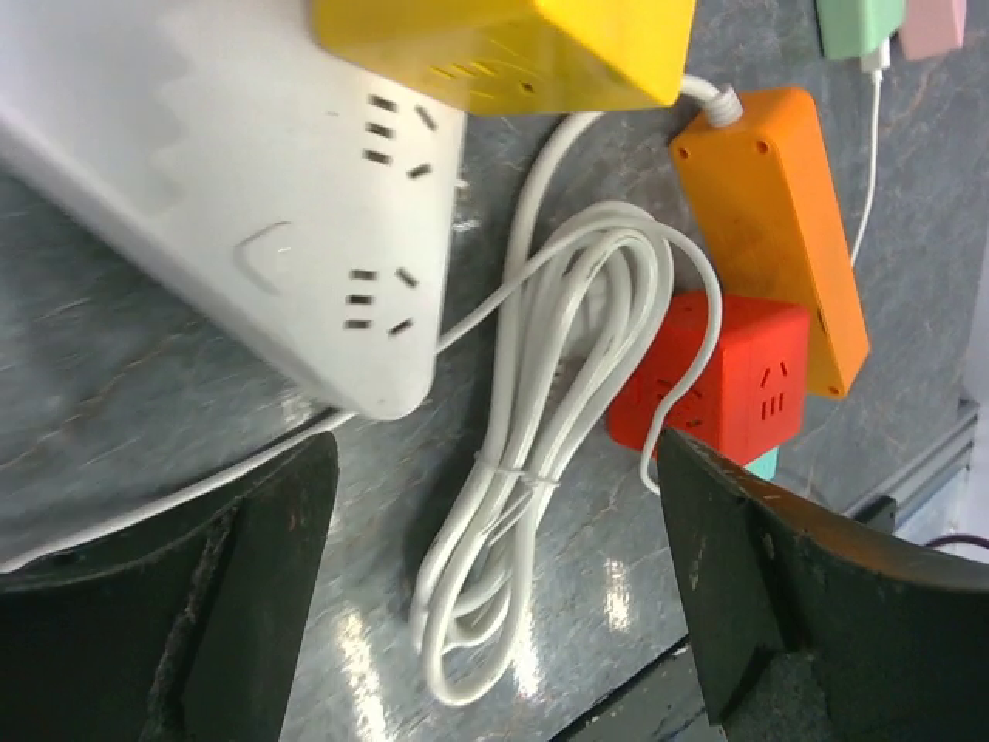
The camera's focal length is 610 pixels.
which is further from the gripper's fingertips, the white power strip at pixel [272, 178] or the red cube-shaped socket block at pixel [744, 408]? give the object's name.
red cube-shaped socket block

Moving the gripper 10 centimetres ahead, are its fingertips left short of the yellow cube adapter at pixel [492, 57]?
no

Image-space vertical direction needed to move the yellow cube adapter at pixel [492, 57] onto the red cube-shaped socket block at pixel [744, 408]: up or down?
down

